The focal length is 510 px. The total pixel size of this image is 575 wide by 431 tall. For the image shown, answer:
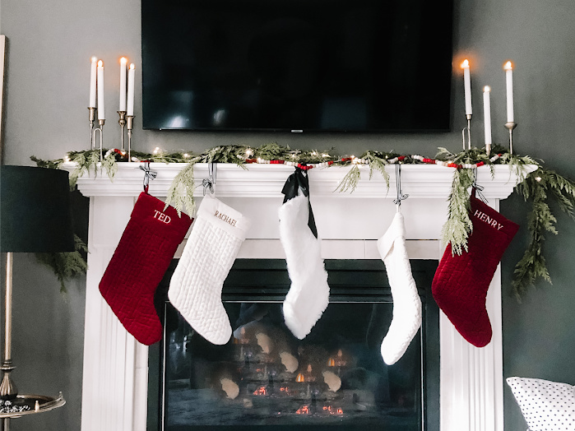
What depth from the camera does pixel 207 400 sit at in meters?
1.87

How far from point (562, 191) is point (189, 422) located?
161 centimetres

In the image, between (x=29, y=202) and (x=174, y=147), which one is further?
(x=174, y=147)

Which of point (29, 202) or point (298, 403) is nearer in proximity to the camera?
point (29, 202)

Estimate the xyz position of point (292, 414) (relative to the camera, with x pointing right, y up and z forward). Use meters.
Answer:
(0.02, -0.74, 1.88)

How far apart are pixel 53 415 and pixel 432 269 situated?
1453 millimetres

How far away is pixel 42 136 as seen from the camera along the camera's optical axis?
6.10 ft

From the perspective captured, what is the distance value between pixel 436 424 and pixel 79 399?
1.28m

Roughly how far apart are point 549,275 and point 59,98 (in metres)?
1.91

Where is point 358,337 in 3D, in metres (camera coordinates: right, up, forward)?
(0.26, -0.46, 1.90)

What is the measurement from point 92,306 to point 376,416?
110 cm

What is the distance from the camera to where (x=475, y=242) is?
167 cm

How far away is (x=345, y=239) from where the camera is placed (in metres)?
1.82

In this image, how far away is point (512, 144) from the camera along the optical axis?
188 centimetres

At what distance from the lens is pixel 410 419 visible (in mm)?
1873

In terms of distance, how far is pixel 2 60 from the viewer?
185 cm

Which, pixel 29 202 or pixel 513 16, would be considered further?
pixel 513 16

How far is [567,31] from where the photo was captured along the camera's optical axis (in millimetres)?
1929

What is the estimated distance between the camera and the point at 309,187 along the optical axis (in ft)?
5.58

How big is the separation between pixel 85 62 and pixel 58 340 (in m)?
1.02

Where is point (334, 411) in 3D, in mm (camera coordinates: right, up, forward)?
(174, -730, 1891)
